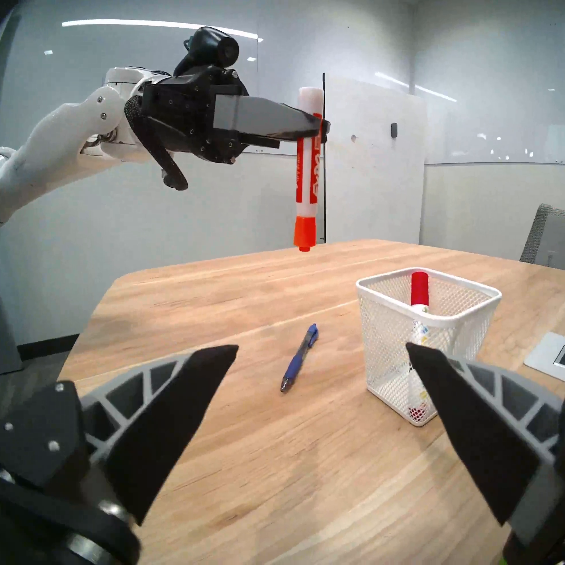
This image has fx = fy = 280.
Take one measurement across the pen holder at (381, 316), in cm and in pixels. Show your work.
True size ≈ 13.5 cm
Edge pixels: (382, 400), (436, 271)
Size in pixels = √((436 − 382)² + (400 − 271)²) = 140 px
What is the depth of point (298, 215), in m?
0.214
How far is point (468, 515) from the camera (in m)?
0.143
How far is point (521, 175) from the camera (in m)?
2.085
